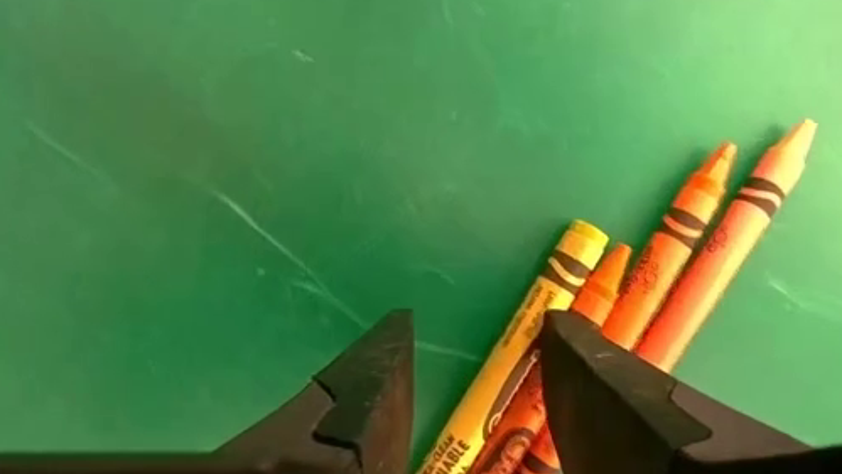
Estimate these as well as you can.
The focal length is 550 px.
Prompt: Euclidean distance, fingertips → the orange crayon at (667,252)? Measure in cm. Answer in JSON.
Response: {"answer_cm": 4.4}

Prompt: Please report the up or down distance, in the wrist camera image, between the gripper's pointing line and the yellow crayon at (572,258). Measure in cm. Answer in JSON. Count down as positive.
Response: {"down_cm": -1.3}

Prompt: Is the yellow crayon at (572,258) on the gripper's right or left side? Answer in JSON.
Response: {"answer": "right"}

Prompt: What's the forward offset of the yellow crayon at (572,258) from the fingertips along the tool axis? Measure in cm. Answer in JSON.
Response: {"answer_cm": 1.2}

